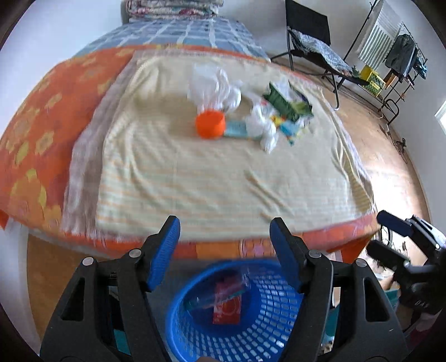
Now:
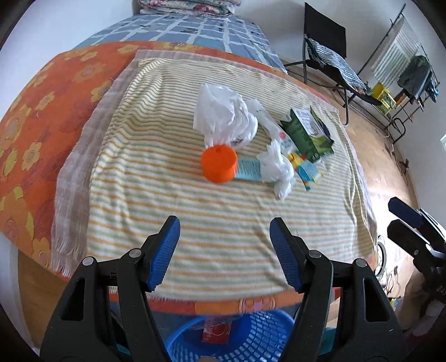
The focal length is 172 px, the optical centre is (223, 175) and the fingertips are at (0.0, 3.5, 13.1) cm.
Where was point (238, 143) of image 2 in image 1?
[226, 110]
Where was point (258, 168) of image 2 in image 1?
[244, 126]
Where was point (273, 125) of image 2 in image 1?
[255, 96]
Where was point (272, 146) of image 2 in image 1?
[254, 109]
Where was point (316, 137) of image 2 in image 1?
[295, 103]
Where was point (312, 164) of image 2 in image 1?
[293, 124]
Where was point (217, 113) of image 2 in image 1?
[205, 84]
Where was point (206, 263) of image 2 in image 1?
[204, 204]
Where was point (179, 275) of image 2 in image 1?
[180, 216]
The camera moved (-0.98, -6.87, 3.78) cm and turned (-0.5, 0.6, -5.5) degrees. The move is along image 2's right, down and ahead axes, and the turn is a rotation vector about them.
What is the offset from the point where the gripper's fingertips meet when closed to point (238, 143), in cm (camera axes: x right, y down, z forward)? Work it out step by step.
In image 1: (226, 110)
Lens distortion: too large to triangulate
Depth ≈ 24.7 cm
Right of the camera = (x − centre x) × depth ÷ focal length = (238 − 223) × 24.7 ÷ 172 = 2.2 cm
Down from the camera = (y − centre y) × depth ÷ focal length = (143 − 175) × 24.7 ÷ 172 = -4.6 cm
Offset = (right, down, depth) − fingertips = (2.2, -4.6, 24.7) − (0.0, 3.5, 13.1) = (2.2, -8.1, 11.6) cm
If I closed now, would that point be between the fingertips? no
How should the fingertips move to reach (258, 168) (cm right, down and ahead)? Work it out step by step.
In image 1: (244, 126)
Lens distortion: small
Without the rotation = (244, 126) rotated by (0.5, -0.6, 5.5) degrees = (247, 127)
Parallax in y = 127 − 168 = -41 px
Pixels from centre = 127 − 175 = -48 px
Depth = (focal length × move down − pixels from centre × move ahead) ÷ parallax = (172 × (-6.87) − (-48) × 3.78) ÷ (-41) = (-1181.64 − (-181.44)) ÷ (-41) = -1000.2 ÷ (-41) = 24.4 cm
Right of the camera = (x − centre x) × depth ÷ focal length = (258 − 223) × 24.4 ÷ 172 = 5.0 cm
Down from the camera = (y − centre y) × depth ÷ focal length = (168 − 175) × 24.4 ÷ 172 = -1.0 cm
Offset = (right, down, depth) − fingertips = (5.0, -1.0, 24.4) − (0.0, 3.5, 13.1) = (5.0, -4.5, 11.3) cm
If I closed now, would that point be between the fingertips? no
